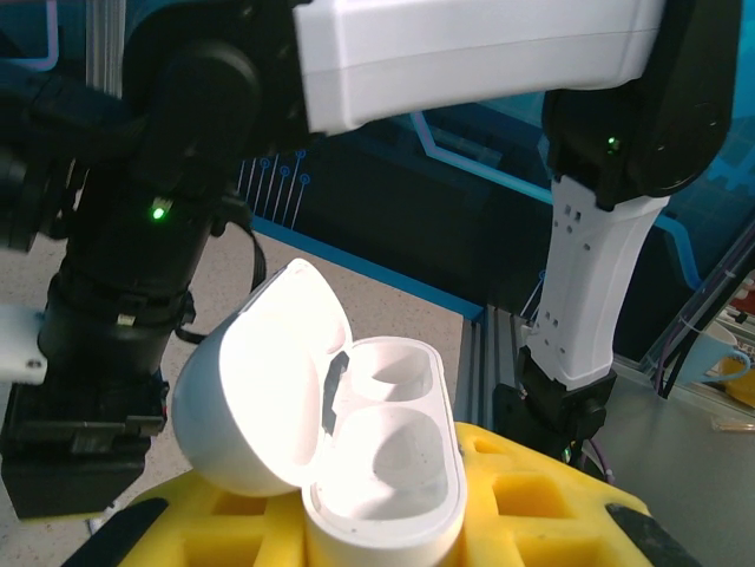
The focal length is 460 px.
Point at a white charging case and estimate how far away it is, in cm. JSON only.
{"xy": [274, 419], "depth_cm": 6.6}
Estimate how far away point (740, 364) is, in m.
0.735
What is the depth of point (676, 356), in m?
0.728
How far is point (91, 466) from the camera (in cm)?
22.0
